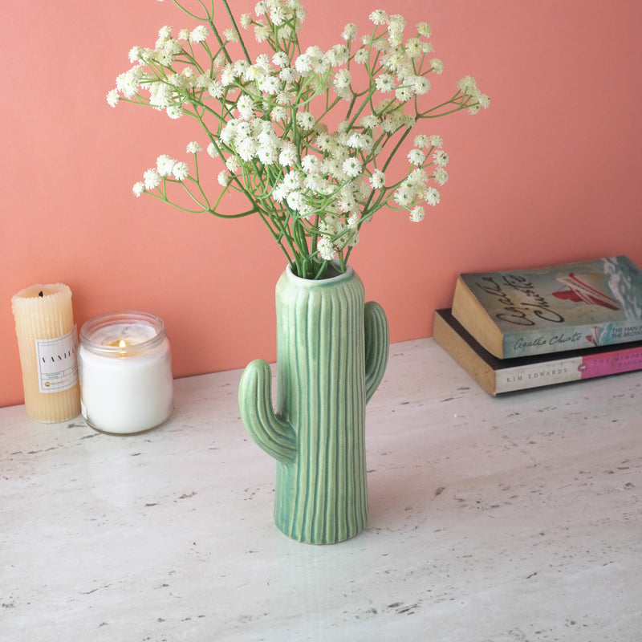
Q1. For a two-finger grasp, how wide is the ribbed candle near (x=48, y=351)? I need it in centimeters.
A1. 5.1 centimeters

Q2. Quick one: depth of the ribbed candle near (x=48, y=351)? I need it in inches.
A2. 46.8 inches

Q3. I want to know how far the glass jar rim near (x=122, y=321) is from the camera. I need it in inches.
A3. 48.2 inches

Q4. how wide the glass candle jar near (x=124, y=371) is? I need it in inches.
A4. 3.4 inches

